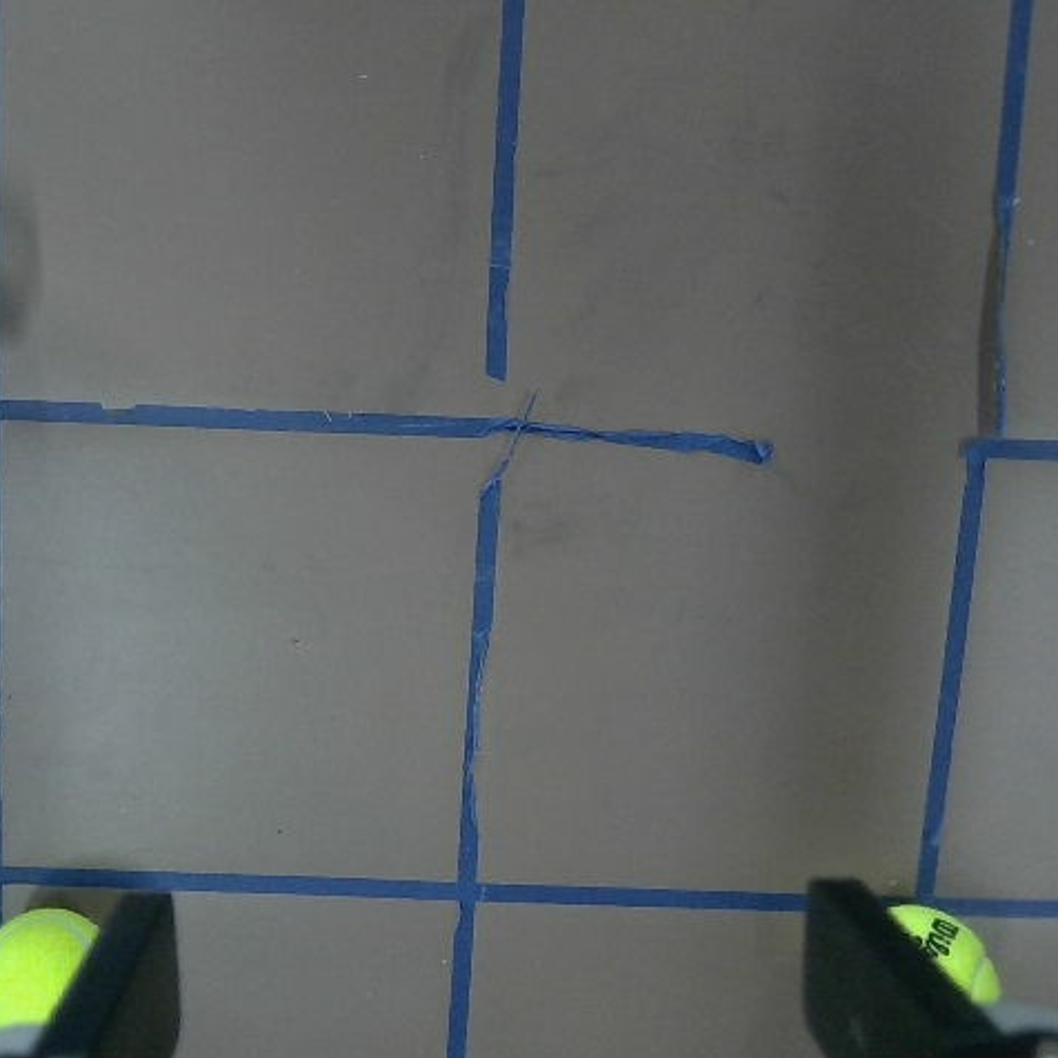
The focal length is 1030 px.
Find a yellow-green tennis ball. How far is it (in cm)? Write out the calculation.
Location: (939, 932)
Edge pixels: (911, 904), (1000, 994)
Span in the image = √((1000 - 911)² + (994 - 904)²) = 127 px
True span ≈ 5.9 cm
Depth = focal length × true span / span in the image = 1030 × 5.9 / 127 = 47.9 cm
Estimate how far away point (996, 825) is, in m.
0.53
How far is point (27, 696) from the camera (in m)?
0.52
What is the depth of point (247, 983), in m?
0.54
